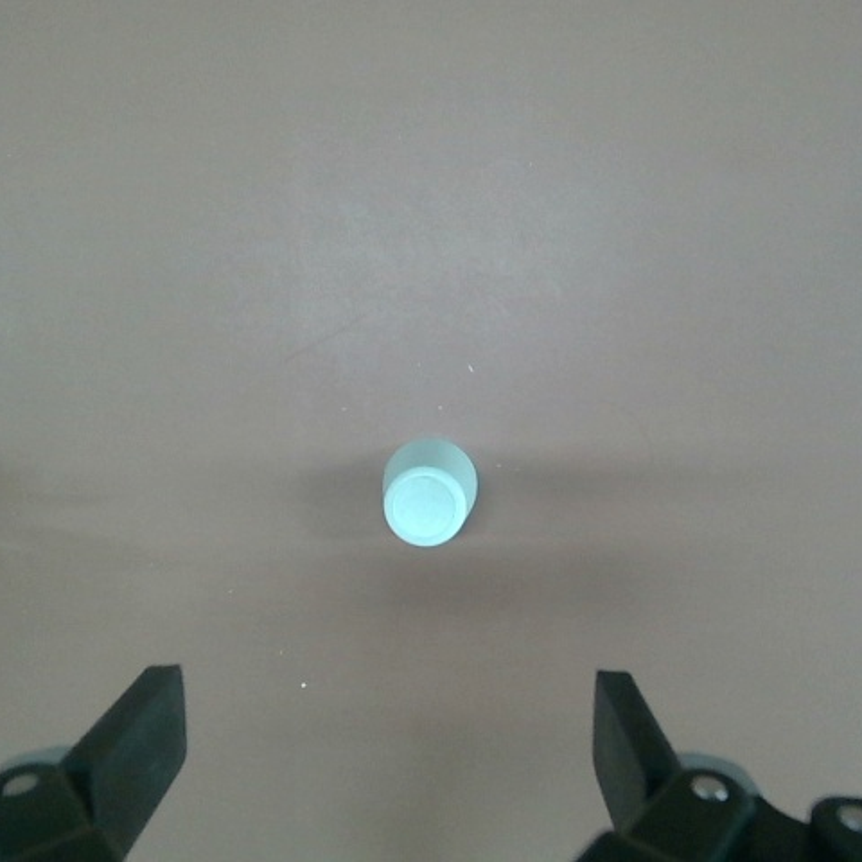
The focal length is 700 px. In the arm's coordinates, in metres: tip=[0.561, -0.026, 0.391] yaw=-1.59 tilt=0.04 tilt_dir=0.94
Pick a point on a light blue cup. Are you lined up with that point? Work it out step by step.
Light blue cup: at (431, 476)
Spot straight below the gripper: (438, 480)
Offset right in the image: about -0.004 m
Offset up in the image: about 0.002 m
Image right, in the arm's axes = (cos(yaw), sin(yaw)) = (cos(-1.59), sin(-1.59)) = (-0.019, -1.000)
Image up, in the arm's axes = (-sin(yaw), cos(yaw)) = (1.000, -0.019)
Move = offset right * image right + offset up * image up = -0.004 * (-0.019, -1.000) + 0.002 * (1.000, -0.019) = (0.002, 0.004) m
Goal = tip + move = (0.561, -0.026) + (0.002, 0.004) = (0.563, -0.022) m
Length of the move = sqrt(0.002^2 + 0.004^2) = 0.004 m
Lined up (within 0.02 m)? 0.004 < 0.02, so yes
